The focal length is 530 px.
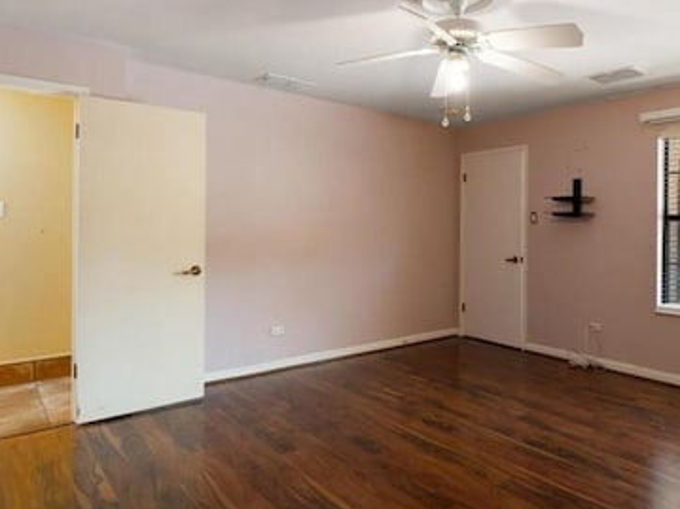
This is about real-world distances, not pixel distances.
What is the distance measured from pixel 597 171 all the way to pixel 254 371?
343 cm

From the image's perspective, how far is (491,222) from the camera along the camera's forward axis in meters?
5.45

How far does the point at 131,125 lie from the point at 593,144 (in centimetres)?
369

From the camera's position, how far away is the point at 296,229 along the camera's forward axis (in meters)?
4.77

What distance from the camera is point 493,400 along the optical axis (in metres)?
3.74

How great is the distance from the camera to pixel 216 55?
12.2 ft

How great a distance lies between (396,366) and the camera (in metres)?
4.72

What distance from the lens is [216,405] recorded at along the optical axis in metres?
3.91

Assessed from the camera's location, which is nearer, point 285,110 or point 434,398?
point 434,398

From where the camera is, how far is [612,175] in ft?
14.0

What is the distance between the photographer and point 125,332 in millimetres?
3775

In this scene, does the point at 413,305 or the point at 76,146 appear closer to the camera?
the point at 76,146

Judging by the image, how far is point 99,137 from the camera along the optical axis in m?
3.60

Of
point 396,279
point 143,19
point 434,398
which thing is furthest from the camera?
point 396,279

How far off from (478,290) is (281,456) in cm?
327

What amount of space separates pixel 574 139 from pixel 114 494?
4269 mm

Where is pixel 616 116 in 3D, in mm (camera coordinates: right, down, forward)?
(2403, -1200, 4200)

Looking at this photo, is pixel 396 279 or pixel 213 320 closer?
pixel 213 320

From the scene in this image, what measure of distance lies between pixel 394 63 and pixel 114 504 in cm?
297

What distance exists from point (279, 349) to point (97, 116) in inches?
90.0

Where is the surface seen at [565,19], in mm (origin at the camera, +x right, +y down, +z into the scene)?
(1252, -1305, 2695)

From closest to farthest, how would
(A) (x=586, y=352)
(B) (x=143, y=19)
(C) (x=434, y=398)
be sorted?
1. (B) (x=143, y=19)
2. (C) (x=434, y=398)
3. (A) (x=586, y=352)

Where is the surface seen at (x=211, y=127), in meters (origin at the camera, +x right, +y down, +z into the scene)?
(-0.97, -1.00, 4.28)
